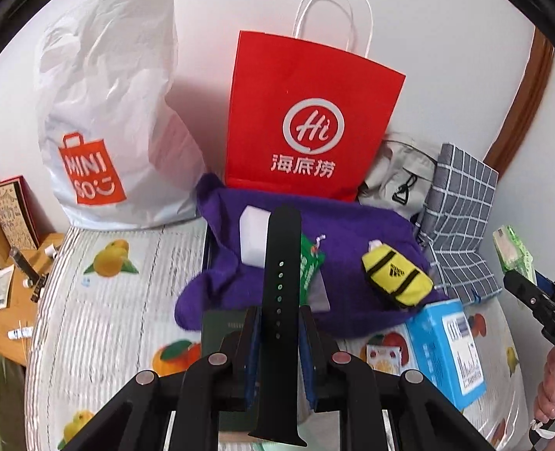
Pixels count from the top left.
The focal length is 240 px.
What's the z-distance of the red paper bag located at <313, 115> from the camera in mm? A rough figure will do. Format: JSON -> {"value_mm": 290}
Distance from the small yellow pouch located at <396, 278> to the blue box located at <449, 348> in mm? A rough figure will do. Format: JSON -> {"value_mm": 125}
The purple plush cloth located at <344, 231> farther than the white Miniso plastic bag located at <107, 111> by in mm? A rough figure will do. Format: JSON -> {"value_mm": 227}
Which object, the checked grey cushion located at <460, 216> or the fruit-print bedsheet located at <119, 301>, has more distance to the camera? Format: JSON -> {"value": "checked grey cushion"}
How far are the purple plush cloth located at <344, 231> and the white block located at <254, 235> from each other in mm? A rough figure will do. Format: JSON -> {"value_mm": 170}
